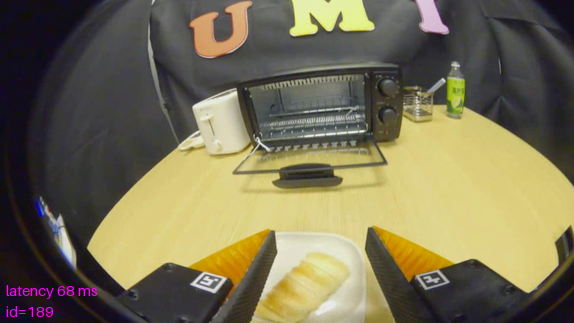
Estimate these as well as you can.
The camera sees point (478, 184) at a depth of 19.9 centimetres.
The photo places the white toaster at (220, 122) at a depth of 43.6 centimetres.
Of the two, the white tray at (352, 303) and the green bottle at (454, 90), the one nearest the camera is the white tray.
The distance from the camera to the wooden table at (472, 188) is 19.9 centimetres.
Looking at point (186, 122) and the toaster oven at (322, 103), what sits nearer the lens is the toaster oven at (322, 103).
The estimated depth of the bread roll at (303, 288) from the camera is 13.9 centimetres.
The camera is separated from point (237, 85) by 36.1 centimetres.
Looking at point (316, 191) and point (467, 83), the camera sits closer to point (316, 191).
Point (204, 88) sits 78.6 centimetres from the camera.
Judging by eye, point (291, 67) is 68.4 centimetres from the camera.
